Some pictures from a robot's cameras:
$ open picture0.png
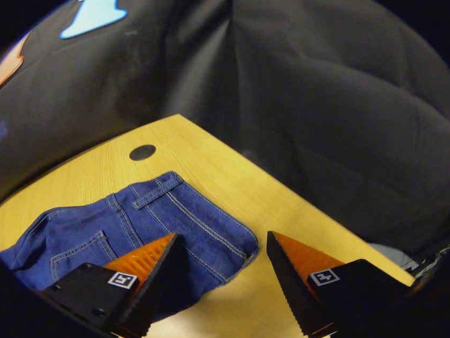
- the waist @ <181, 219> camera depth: 0.186 m.
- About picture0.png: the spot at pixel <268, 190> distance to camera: 0.228 m.
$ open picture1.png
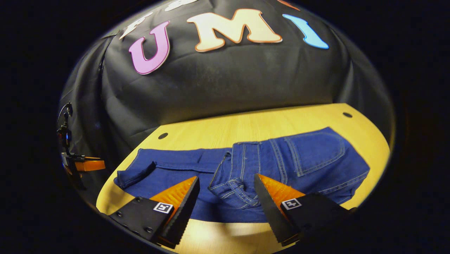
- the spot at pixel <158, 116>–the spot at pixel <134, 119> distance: 0.246 m.
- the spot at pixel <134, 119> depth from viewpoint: 0.591 m.
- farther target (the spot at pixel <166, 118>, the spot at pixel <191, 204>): The spot at pixel <166, 118>.
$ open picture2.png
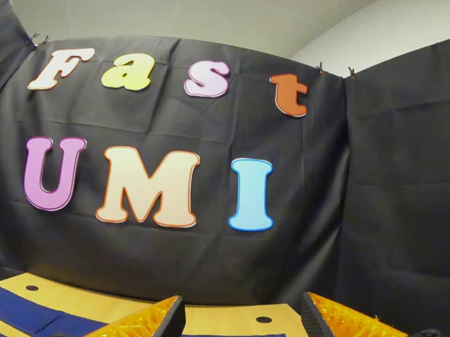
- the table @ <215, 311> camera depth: 0.686 m.
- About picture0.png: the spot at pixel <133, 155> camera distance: 0.313 m.
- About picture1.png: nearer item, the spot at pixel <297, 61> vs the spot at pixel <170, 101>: The spot at pixel <297, 61>.
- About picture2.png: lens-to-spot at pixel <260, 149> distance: 0.899 m.
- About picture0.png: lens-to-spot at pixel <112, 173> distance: 0.269 m.
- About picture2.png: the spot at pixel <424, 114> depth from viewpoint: 0.665 m.
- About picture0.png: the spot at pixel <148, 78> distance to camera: 0.322 m.
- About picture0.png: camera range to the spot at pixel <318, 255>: 0.092 m.
